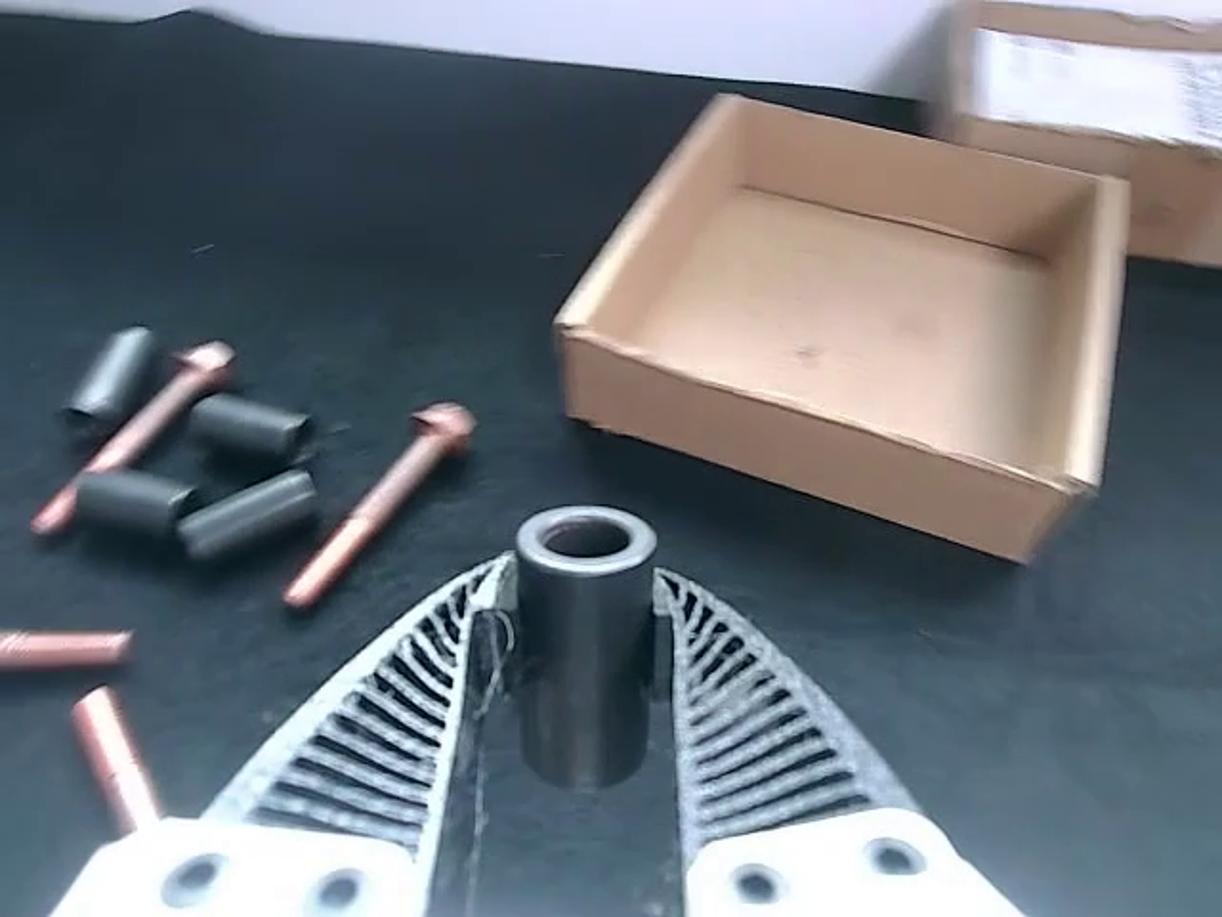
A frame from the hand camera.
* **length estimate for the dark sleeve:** 1.6 inches
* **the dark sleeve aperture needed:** 0.8 inches
